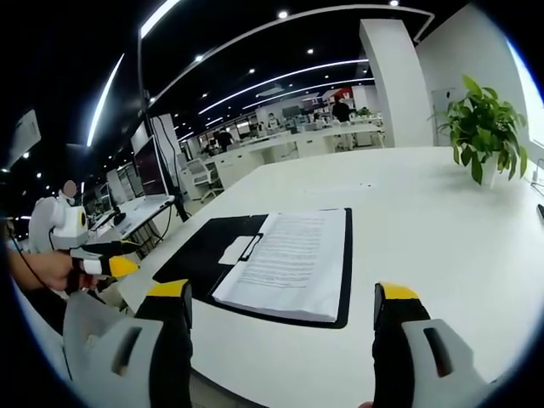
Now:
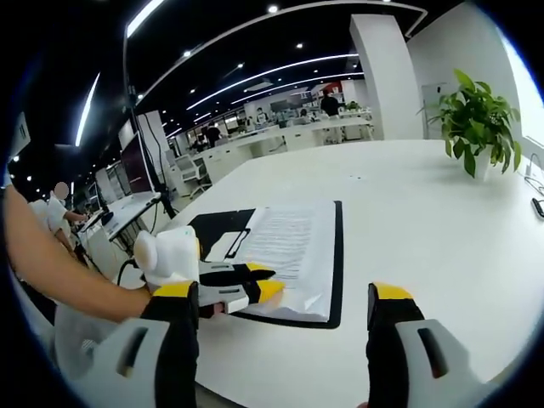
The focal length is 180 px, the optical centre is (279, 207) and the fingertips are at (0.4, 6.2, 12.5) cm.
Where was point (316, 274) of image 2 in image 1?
[326, 276]
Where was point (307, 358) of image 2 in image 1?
[314, 356]
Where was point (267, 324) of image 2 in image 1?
[278, 323]
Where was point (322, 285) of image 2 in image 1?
[331, 286]
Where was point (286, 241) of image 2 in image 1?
[297, 245]
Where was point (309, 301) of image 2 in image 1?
[318, 301]
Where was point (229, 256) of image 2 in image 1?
[243, 259]
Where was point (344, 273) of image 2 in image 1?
[352, 275]
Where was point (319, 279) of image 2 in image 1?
[328, 280]
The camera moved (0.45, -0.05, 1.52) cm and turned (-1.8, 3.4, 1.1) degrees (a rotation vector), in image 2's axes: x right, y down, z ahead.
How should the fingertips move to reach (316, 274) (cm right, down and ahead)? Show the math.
Match in image 1: (326, 276)
Lens distortion: small
With the camera's turn undone = (326, 276) rotated by (1.8, -3.4, -1.1) degrees = (316, 268)
Shift in y = 268 − 274 = -6 px, too small to triangulate
Estimated depth ≈ 25.2 cm
Right of the camera ≈ 5.6 cm
Down from the camera ≈ 10.0 cm
Offset = (right, down, depth) − fingertips = (5.6, 10.0, 25.2) − (0.4, 6.2, 12.5) = (5.2, 3.8, 12.7) cm
Is that point where the fingertips would close? no
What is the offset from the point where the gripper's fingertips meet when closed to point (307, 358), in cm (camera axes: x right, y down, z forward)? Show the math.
Match in image 1: (314, 356)
Lens distortion: too large to triangulate
Estimated depth ≈ 15.3 cm
Right of the camera ≈ 3.3 cm
Down from the camera ≈ 17.5 cm
Offset = (right, down, depth) − fingertips = (3.3, 17.5, 15.3) − (0.4, 6.2, 12.5) = (2.9, 11.3, 2.8) cm
Is that point where the fingertips would close? no
